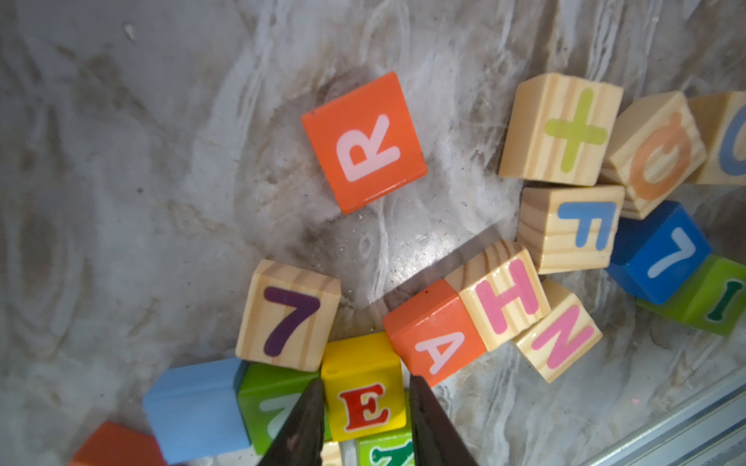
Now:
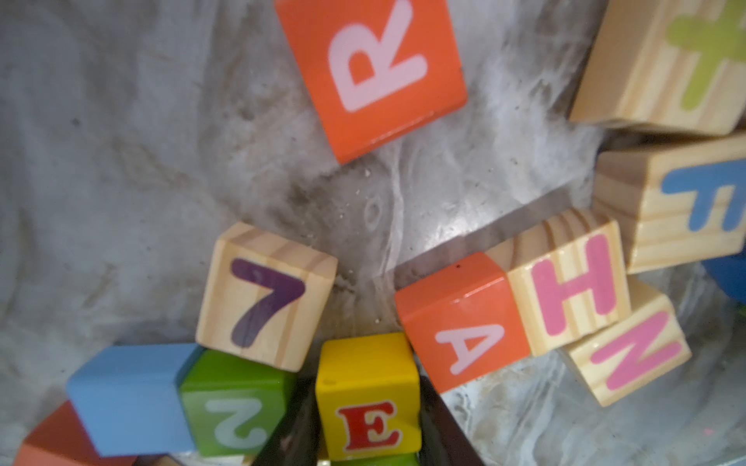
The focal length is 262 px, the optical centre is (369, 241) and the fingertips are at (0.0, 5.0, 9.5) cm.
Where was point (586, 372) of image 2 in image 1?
[531, 357]
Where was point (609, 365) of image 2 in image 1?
[546, 349]
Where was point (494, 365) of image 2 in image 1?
[462, 362]
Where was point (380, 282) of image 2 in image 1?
[373, 297]
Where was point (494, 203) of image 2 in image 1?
[453, 233]
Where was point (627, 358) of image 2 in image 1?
[558, 342]
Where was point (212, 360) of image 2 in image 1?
[257, 369]
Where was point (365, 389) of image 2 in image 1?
[359, 375]
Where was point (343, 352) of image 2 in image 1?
[343, 349]
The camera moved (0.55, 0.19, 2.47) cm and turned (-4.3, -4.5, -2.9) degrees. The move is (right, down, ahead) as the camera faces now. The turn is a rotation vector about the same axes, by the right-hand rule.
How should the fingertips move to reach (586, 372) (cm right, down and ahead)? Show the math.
Same point in image 1: (531, 357)
Lens distortion: small
Without the rotation = (531, 357) rotated by (4.3, 4.5, 2.9) degrees = (549, 348)
Parallax in x = 549 − 586 = -37 px
Pixels from centre = 549 − 369 = 180 px
Depth = (focal length × move right − pixels from centre × move ahead) ÷ parallax = (262 × 0.55 − 180 × 2.47) ÷ (-37) = (144.1 − 444.6) ÷ (-37) = -300.5 ÷ (-37) = 8.1 cm
Right of the camera ≈ 6.8 cm
Down from the camera ≈ 3.8 cm
From the fingertips = (right, down, depth) − fingertips = (6.8, 3.8, 8.1) − (0.0, 5.0, 9.5) = (6.8, -1.2, -1.4) cm
Between the fingers? no
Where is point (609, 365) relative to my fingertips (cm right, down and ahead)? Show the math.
Same point in image 1: (546, 349)
Lens distortion: small
Without the rotation = (546, 349) rotated by (4.3, 4.5, 2.9) degrees = (566, 342)
Parallax in x = 566 − 609 = -43 px
Pixels from centre = 566 − 369 = 197 px
Depth = (focal length × move right − pixels from centre × move ahead) ÷ parallax = (262 × 0.55 − 197 × 2.47) ÷ (-43) = (144.1 − 486.59) ÷ (-43) = -342.49 ÷ (-43) = 8.0 cm
Right of the camera ≈ 7.4 cm
Down from the camera ≈ 3.5 cm
From the fingertips = (right, down, depth) − fingertips = (7.4, 3.5, 8.0) − (0.0, 5.0, 9.5) = (7.4, -1.5, -1.5) cm
Between the fingers? no
